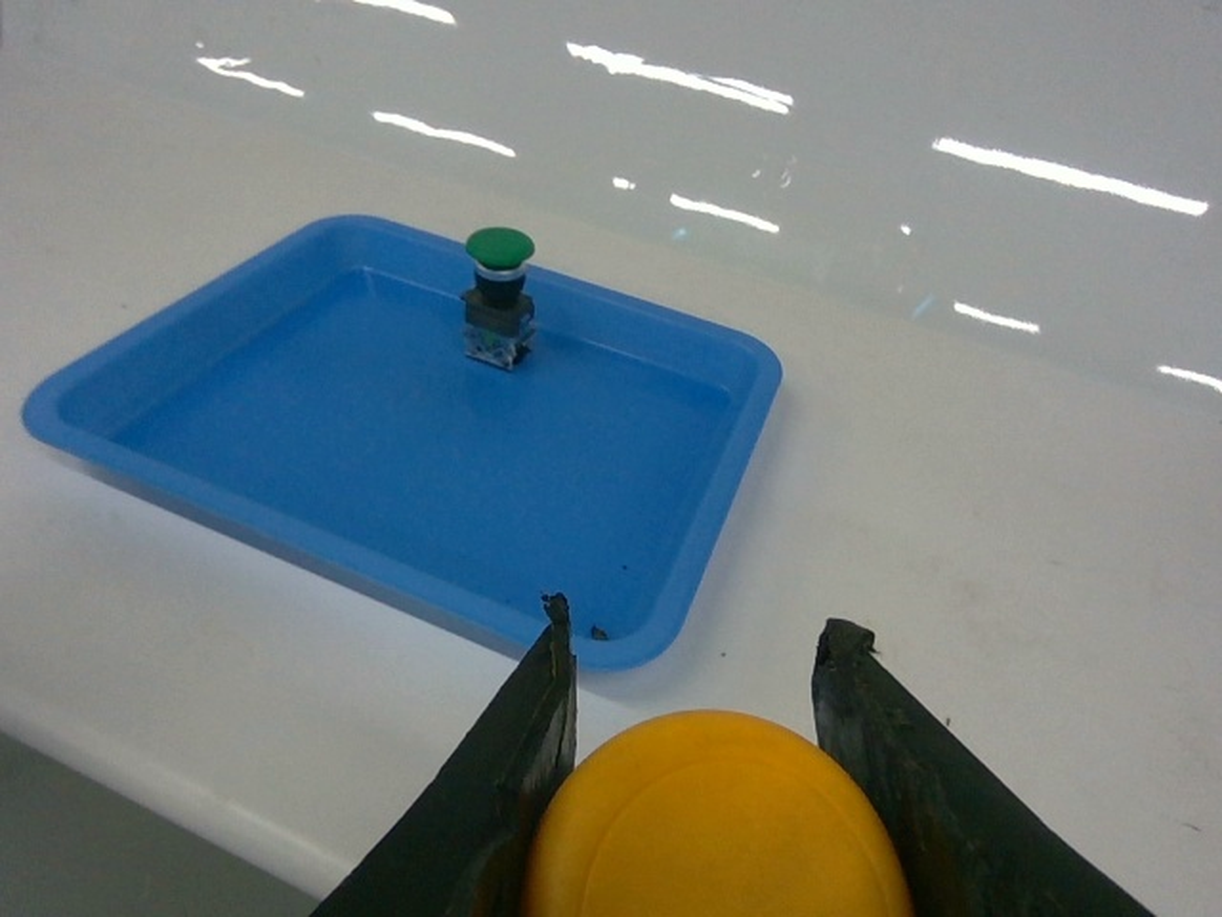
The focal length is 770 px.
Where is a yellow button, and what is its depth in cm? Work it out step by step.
Location: (716, 822)
Opposite edges: (547, 813), (877, 813)
Apparent size = 877 - 547 = 330 px
Actual size ≈ 3.2 cm
Depth = focal length * actual size / apparent size = 770 * 3.2 / 330 = 7.5 cm
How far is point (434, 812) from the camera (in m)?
0.066
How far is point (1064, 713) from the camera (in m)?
0.345
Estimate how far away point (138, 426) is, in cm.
39.2
